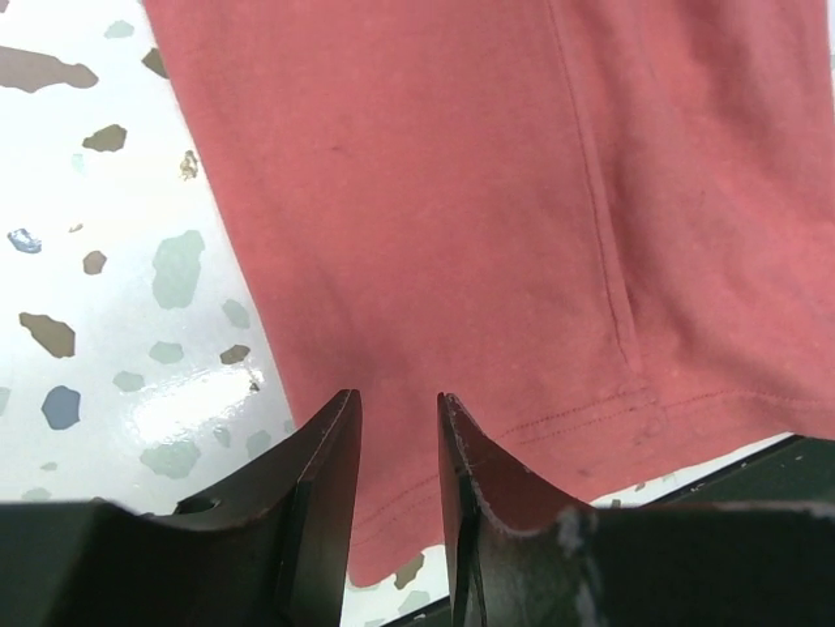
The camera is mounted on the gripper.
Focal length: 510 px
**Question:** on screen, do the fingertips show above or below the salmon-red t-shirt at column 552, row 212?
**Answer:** below

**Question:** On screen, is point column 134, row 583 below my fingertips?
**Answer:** yes

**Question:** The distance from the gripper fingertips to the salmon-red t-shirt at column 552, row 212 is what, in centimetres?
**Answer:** 9.4

